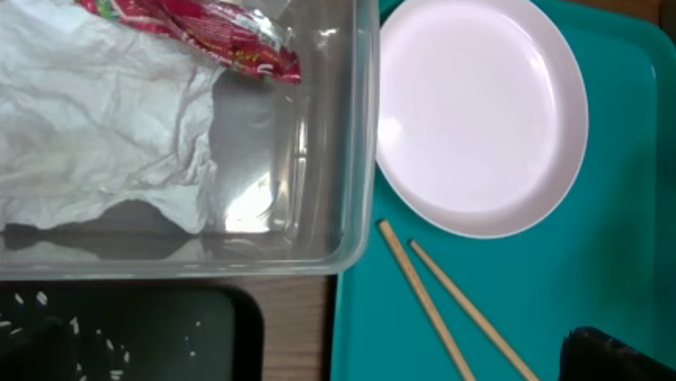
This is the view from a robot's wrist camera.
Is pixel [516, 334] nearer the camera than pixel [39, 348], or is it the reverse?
pixel [39, 348]

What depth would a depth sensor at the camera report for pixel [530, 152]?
398 millimeters

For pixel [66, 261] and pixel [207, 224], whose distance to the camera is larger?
pixel [207, 224]

